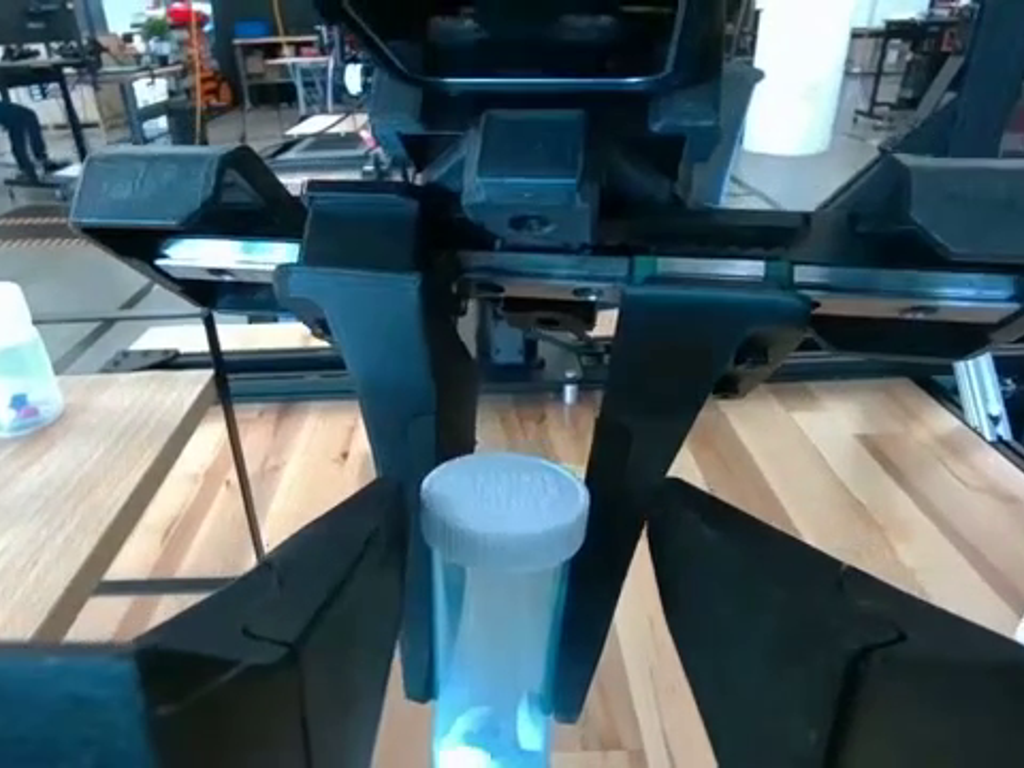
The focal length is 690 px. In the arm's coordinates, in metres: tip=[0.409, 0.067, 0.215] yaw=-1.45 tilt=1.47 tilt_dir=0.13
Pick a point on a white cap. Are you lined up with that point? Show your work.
White cap: at (504, 500)
Where the gripper would land if lowered vertically: (541, 510)
Gap right in the picture ≈ -0.006 m
Gap up in the picture ≈ 0.002 m
Picture right, in the arm's axes = (cos(yaw), sin(yaw)) = (cos(-1.45), sin(-1.45)) = (0.121, -0.993)
Picture up, in the arm's axes = (-sin(yaw), cos(yaw)) = (0.993, 0.121)
Move = gap right × picture right + gap up × picture up = -0.006 × (0.121, -0.993) + 0.002 × (0.993, 0.121) = (0.001, 0.006) m
New position = tip + move = (0.409, 0.067) + (0.001, 0.006) = (0.410, 0.073) m
Distance to move = √(0.001² + 0.006²) = 0.006 m
Lined up (within 0.02 m)? 0.006 < 0.02, so yes
